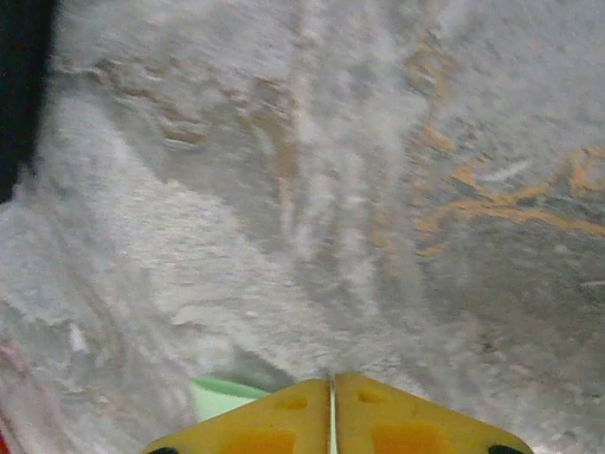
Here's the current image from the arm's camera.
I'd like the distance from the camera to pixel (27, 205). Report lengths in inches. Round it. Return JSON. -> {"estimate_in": 11}
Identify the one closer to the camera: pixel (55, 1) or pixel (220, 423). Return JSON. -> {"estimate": "pixel (220, 423)"}
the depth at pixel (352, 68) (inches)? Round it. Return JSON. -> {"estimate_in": 4}
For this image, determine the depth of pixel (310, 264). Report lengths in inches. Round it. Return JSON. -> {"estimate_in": 5}
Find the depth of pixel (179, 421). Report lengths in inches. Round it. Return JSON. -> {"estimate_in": 8}
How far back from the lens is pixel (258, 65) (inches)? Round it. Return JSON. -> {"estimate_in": 5}
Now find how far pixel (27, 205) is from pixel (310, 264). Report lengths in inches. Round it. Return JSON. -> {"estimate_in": 9}
